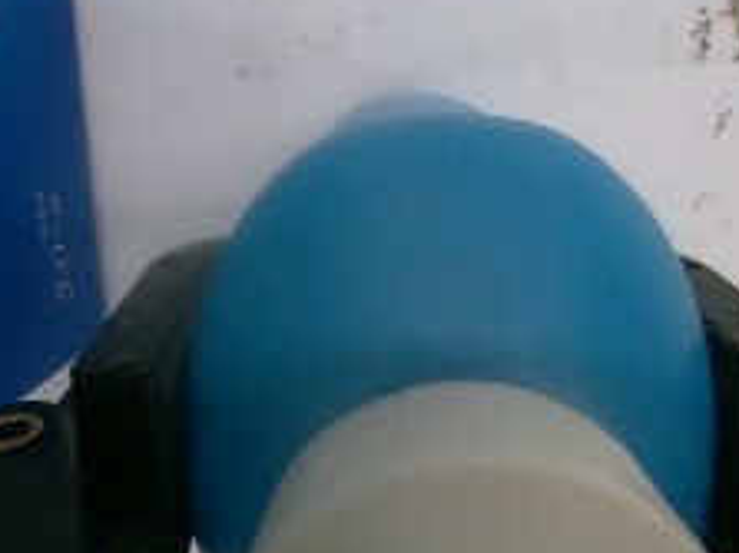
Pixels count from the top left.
what is distance between pixel x=627, y=140 and the white cap @ x=475, y=524
Reply in plain English.
The vector from pixel x=627, y=140 to the white cap @ x=475, y=524 has a length of 7.4 inches.
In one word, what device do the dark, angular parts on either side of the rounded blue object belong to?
Gripper
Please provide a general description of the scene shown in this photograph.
A smooth, rounded blue object with an off-white, cap-like part at its near end fills most of the view, between two dark gripper jaws. Behind it is a white surface with some brown specks. A flat blue item with pale printing is visible at the left edge.
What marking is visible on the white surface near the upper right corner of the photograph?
Small brown specks
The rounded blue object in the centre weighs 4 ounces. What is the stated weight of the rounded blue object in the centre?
4 ounces
